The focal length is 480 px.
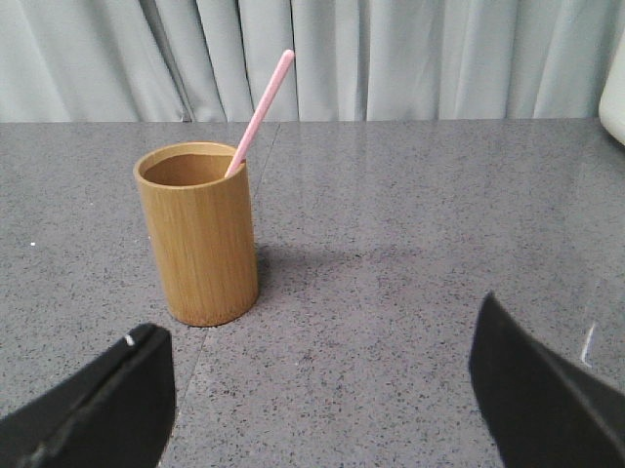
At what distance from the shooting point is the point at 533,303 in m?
0.407

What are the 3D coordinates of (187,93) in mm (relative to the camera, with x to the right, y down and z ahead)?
(-196, -208, 772)

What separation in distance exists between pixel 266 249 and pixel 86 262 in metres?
0.178

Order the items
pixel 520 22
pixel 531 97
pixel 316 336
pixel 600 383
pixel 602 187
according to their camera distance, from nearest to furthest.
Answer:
1. pixel 600 383
2. pixel 316 336
3. pixel 602 187
4. pixel 520 22
5. pixel 531 97

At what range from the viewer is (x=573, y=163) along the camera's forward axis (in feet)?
2.036

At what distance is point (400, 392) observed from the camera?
0.338 m

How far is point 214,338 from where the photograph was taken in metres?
0.387

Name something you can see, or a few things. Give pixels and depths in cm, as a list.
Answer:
- yellow-brown bamboo holder (200, 235): 34.9 cm
- pink chopstick (259, 114): 33.9 cm

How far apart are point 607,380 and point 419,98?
0.518 metres

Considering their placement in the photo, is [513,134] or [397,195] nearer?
[397,195]

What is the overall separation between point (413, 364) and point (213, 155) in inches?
8.89

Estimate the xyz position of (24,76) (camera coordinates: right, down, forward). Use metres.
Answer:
(-0.459, -0.236, 0.783)

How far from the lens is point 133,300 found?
1.408 feet

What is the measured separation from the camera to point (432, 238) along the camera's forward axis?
493 millimetres

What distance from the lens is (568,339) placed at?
1.222 feet

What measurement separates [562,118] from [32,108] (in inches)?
33.64

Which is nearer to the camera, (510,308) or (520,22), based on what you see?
(510,308)

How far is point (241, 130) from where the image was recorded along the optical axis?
0.760m
